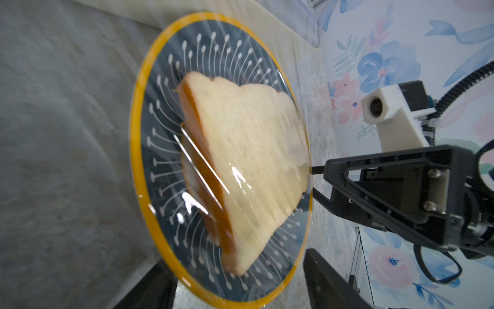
(1) where's the bread relative to the fingertips? xyz in inches, axes x right, y down, z forward
Solution: (0.0, -2.8, 1.0)
